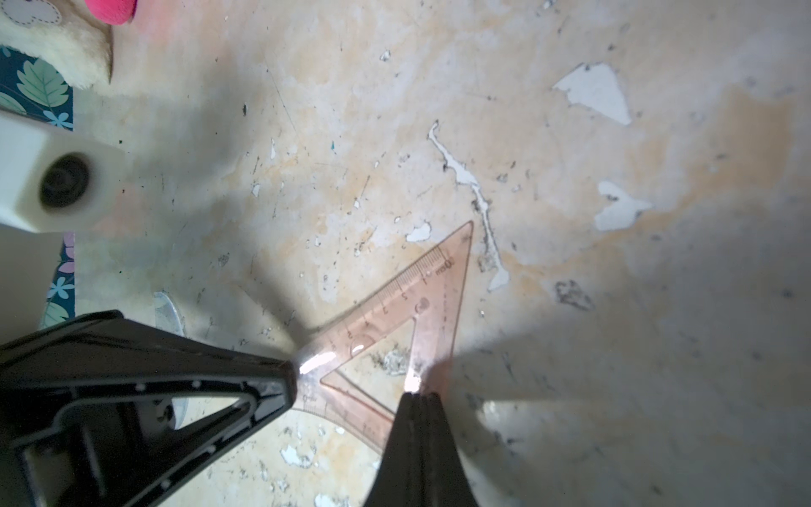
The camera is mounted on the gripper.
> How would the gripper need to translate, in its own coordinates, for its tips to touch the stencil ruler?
0.1 cm to the right, 3.0 cm up and 1.8 cm forward
